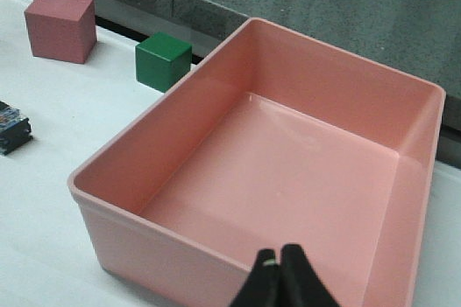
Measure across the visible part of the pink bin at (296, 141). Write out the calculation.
Physical span: about 25.6 cm
Edges: (103, 147), (427, 199)
Span in pixels = sqrt((427 - 103)^2 + (199 - 147)^2) = 328 px
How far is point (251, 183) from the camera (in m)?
0.456
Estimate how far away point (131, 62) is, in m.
0.567
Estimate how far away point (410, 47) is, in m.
0.569
